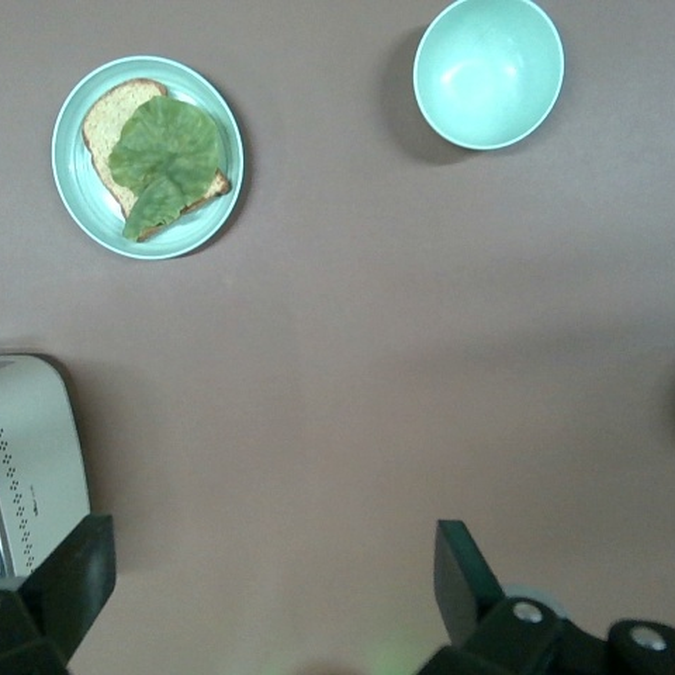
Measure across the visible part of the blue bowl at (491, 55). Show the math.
True size ≈ 13.4 cm
Edge pixels: (414, 75), (563, 75)
Size in pixels = 563 - 414 = 149 px
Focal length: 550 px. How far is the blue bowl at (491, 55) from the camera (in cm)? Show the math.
Depth = focal length · true size / size in pixels = 550 · 13.4 / 149 = 49.5 cm
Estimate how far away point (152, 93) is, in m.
0.544
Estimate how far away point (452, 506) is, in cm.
64.0
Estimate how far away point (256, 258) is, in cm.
59.3
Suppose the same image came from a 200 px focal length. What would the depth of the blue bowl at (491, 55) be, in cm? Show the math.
Depth = focal length · true size / size in pixels = 200 · 13.4 / 149 = 18.0 cm
